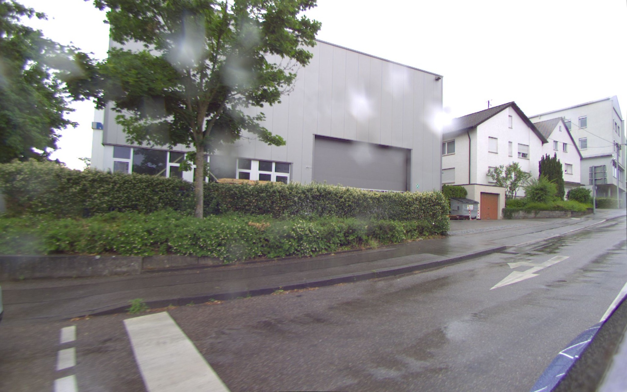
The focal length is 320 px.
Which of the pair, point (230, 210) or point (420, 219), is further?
point (420, 219)

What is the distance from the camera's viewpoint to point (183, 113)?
8.57 m

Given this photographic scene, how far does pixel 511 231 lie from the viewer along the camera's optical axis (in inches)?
543

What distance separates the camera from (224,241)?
7017 mm

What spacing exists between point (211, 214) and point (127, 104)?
3151 millimetres

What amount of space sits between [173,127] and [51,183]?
299cm

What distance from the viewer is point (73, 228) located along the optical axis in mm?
6502

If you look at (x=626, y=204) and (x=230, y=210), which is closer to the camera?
(x=230, y=210)

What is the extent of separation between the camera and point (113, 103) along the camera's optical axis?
24.6ft

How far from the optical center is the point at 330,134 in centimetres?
2107

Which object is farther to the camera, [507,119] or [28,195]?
[507,119]

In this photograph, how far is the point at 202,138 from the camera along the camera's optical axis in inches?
328

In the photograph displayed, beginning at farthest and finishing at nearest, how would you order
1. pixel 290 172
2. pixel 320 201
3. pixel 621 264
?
1. pixel 290 172
2. pixel 320 201
3. pixel 621 264

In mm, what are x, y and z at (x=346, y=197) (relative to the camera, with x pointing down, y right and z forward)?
(160, 1181, 10295)

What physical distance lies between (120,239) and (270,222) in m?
3.35

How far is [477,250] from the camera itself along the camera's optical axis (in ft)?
28.4

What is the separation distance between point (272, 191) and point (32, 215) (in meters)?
5.52

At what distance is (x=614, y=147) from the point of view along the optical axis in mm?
47823

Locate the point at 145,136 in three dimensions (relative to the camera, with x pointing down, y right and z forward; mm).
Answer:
(-1507, -4560, 9040)

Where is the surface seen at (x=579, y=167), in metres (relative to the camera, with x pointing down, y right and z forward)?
(-3.29, 37.28, 44.66)

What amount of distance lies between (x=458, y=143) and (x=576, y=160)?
25.6 metres

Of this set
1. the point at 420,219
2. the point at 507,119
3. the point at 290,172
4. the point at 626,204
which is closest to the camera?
the point at 420,219

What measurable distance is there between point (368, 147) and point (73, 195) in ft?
59.9
